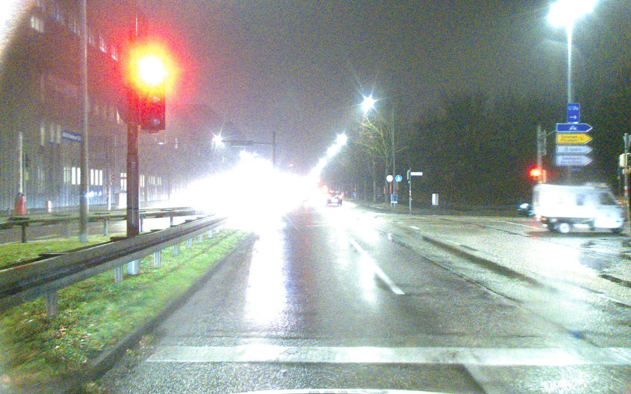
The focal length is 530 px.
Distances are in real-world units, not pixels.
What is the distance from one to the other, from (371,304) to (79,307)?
375cm

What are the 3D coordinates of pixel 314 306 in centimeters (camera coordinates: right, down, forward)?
(-9, 150, 741)

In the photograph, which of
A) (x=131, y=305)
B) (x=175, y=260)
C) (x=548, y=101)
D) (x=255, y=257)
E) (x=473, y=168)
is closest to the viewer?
(x=131, y=305)

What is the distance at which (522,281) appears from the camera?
9.42 meters

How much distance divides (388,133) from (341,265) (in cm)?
4872

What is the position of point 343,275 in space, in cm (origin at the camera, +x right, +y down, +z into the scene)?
(43, 147, 997)

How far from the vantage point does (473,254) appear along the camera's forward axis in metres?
13.1

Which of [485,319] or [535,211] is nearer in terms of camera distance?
[485,319]

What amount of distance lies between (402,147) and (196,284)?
50199mm

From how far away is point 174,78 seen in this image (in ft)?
28.9

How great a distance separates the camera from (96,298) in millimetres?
6475

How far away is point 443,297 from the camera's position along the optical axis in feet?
26.6

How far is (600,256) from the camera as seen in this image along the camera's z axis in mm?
19469

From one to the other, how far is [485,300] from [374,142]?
4870 cm

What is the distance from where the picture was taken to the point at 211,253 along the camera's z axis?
455 inches

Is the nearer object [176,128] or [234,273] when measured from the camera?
[176,128]

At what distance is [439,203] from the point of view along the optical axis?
53.8 metres

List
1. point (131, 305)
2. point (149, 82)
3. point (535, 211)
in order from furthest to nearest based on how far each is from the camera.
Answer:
point (535, 211) > point (149, 82) > point (131, 305)

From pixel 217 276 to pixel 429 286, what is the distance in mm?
3851

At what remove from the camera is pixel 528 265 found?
11418 mm

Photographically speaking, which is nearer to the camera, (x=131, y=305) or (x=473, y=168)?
(x=131, y=305)

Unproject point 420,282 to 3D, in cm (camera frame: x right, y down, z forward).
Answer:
(177, 150, 945)

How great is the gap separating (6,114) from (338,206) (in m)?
31.7
